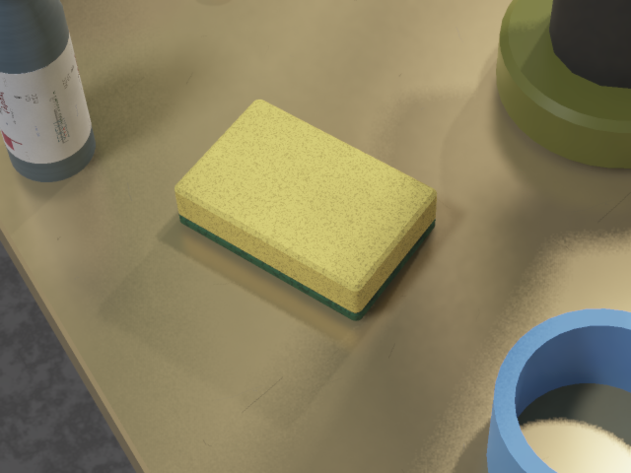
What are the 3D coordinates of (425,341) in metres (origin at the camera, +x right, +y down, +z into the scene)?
(0.050, 0.048, 0.678)

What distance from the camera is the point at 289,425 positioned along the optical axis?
2.149 feet

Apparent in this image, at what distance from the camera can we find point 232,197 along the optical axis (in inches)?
27.35

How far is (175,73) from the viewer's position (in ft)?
2.55

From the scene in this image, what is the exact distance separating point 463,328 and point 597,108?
0.13 m

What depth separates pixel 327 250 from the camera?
67.5cm

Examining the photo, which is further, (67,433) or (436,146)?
(67,433)

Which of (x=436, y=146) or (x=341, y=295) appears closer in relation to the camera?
(x=341, y=295)

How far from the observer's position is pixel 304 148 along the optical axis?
710 millimetres

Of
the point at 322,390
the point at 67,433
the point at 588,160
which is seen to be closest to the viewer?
the point at 322,390

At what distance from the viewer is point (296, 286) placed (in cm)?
69.4

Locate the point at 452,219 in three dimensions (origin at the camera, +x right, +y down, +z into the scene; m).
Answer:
(0.066, -0.008, 0.717)

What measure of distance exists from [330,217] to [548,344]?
0.402 feet

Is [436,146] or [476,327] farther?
[436,146]

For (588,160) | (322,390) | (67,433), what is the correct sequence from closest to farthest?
1. (322,390)
2. (588,160)
3. (67,433)

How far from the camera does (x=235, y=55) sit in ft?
2.57

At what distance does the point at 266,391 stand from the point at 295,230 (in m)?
0.07

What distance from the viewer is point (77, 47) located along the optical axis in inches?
31.15

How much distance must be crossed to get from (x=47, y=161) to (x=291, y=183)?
12.2cm

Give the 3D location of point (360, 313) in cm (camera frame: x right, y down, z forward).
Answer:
(2.0, 3.5, 68.1)

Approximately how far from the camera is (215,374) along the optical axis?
0.67 m

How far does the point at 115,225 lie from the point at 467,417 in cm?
19.6

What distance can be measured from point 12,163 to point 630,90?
1.001 ft
